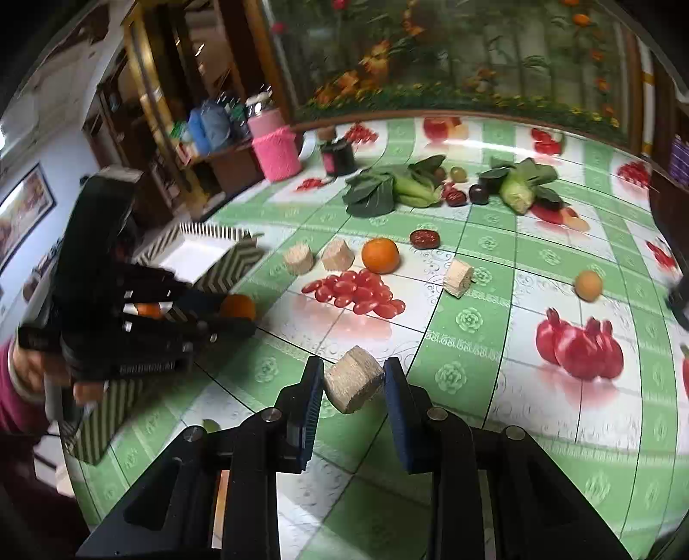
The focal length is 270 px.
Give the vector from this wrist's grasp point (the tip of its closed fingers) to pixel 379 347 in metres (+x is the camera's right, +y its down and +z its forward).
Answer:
(0.019, -0.001, 0.054)

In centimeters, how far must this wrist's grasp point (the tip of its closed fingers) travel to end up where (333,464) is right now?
6.3

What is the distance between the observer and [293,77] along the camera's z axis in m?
1.06

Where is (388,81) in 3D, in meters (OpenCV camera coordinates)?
(0.173, -1.014, 0.937)

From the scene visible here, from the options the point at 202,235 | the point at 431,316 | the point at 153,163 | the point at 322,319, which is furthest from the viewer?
the point at 153,163

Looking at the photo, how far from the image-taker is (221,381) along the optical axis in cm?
18.6

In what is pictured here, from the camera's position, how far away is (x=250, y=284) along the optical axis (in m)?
0.27

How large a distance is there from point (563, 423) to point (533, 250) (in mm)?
171

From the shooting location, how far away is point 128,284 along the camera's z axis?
144 millimetres

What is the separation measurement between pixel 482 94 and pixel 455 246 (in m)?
1.09

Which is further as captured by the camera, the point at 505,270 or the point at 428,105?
the point at 428,105

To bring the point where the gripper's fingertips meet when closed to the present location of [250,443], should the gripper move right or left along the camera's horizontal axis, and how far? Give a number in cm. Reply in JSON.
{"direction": "left", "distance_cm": 2.9}

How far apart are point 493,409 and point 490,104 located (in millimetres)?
1221

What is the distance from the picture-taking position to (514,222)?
0.25 m

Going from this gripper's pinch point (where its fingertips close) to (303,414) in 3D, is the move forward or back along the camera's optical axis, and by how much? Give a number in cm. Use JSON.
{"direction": "back", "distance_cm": 5.3}

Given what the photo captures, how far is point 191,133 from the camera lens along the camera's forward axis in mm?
1309

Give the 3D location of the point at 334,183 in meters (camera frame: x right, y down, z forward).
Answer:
(-0.029, -0.189, 0.412)

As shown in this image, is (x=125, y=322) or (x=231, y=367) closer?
(x=125, y=322)

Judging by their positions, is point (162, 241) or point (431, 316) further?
point (162, 241)

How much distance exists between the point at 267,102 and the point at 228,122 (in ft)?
4.10

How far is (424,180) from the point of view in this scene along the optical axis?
0.30 metres

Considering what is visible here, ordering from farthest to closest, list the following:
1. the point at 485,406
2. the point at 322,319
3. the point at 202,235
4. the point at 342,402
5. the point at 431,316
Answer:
the point at 202,235, the point at 322,319, the point at 431,316, the point at 485,406, the point at 342,402

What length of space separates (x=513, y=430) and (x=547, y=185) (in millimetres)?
414

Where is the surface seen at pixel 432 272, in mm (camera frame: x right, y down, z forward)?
(70, -21, 224)

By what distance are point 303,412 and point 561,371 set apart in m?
0.17

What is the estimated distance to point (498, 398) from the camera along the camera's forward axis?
13.9 centimetres

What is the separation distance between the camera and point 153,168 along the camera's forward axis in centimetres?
303.6
